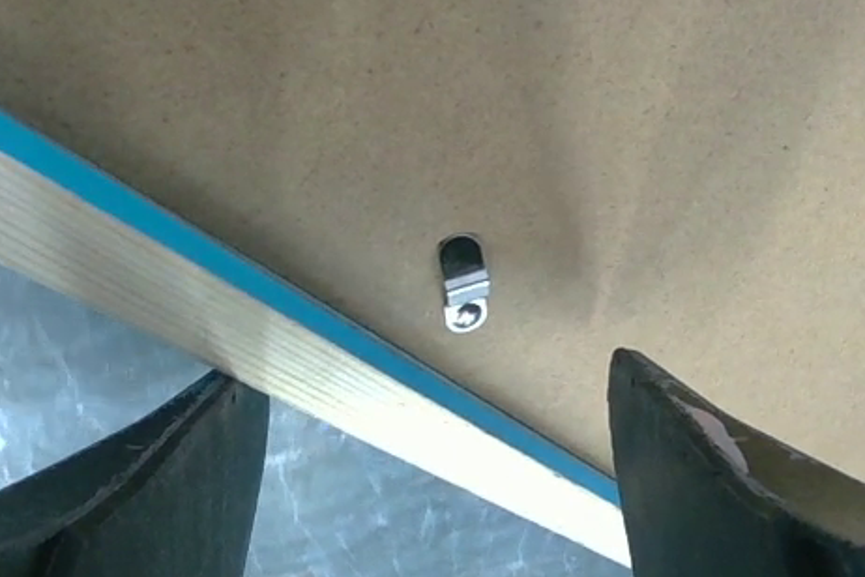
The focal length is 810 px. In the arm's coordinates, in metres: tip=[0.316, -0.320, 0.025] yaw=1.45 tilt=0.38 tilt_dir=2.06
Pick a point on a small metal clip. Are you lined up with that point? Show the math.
Small metal clip: pixel (465, 274)
Going straight down, the gripper lands at: (419, 330)
Gap right in the image ≈ 0.008 m
Gap up in the image ≈ 0.016 m
Image right, in the arm's axes = (cos(yaw), sin(yaw)) = (cos(1.45), sin(1.45)) = (0.121, 0.993)
Image up, in the arm's axes = (-sin(yaw), cos(yaw)) = (-0.993, 0.121)
Move = gap right * image right + gap up * image up = 0.008 * (0.121, 0.993) + 0.016 * (-0.993, 0.121) = (-0.015, 0.010) m
New position = tip + move = (0.316, -0.320) + (-0.015, 0.010) = (0.301, -0.310) m
Length of the move = sqrt((-0.015)^2 + 0.010^2) = 0.018 m
Lined up (within 0.02 m)? 0.018 < 0.02, so yes
